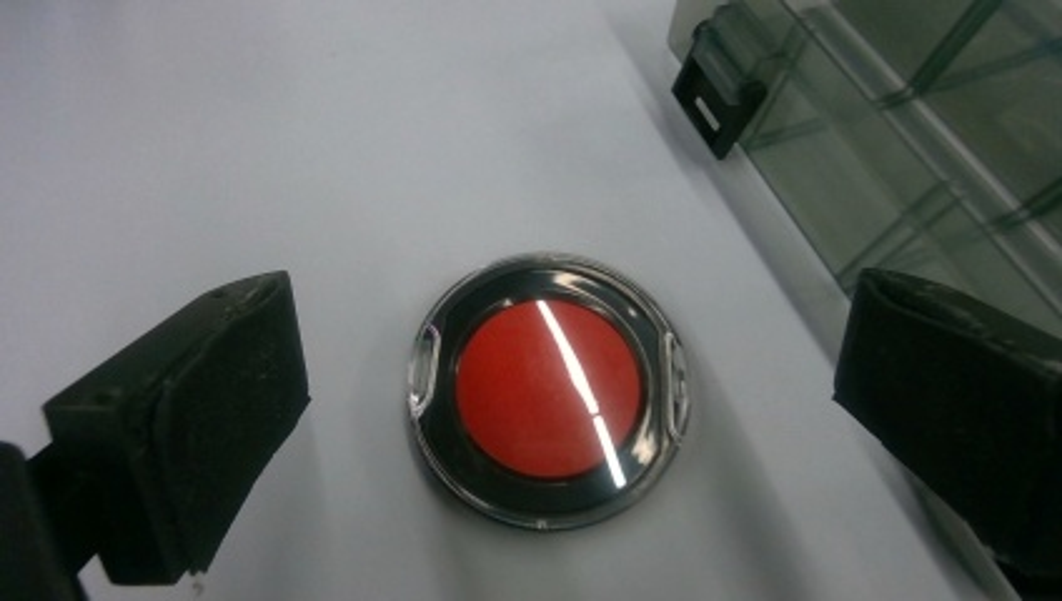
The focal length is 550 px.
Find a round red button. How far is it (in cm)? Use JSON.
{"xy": [547, 366], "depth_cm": 12.0}
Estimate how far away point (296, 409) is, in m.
0.085
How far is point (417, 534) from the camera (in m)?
0.111
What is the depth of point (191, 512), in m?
0.061
